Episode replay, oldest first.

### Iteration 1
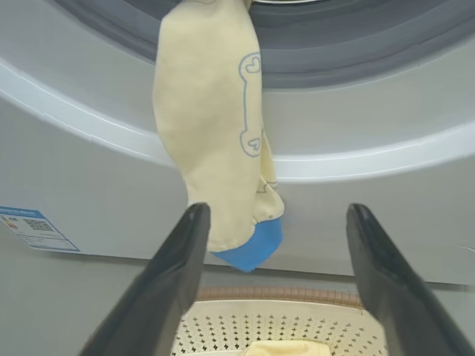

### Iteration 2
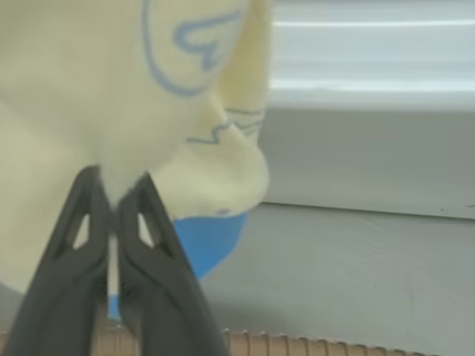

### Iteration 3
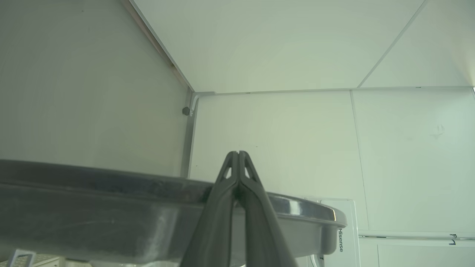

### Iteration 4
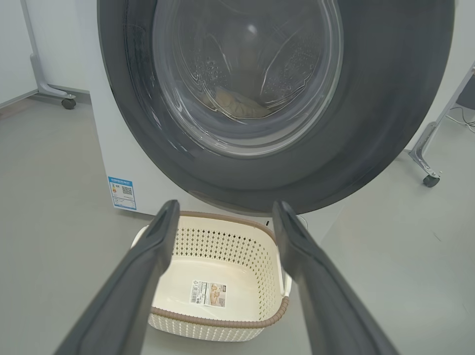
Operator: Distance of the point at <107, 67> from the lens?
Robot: roughly 0.40 metres
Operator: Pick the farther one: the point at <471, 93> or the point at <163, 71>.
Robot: the point at <471, 93>
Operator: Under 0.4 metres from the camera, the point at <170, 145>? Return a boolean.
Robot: false
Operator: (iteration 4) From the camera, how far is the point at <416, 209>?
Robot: roughly 0.96 metres
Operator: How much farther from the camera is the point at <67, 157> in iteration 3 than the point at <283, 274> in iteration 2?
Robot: 0.18 metres
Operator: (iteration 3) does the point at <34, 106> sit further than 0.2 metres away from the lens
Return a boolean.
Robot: true
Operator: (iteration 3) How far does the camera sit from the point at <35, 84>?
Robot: roughly 0.47 metres
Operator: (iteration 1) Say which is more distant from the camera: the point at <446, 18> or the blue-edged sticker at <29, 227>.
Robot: the blue-edged sticker at <29, 227>
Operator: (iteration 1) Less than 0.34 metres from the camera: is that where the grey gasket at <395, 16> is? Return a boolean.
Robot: true
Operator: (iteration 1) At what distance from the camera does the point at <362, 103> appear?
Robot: roughly 0.23 metres
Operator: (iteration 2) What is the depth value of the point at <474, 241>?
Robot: roughly 0.39 metres
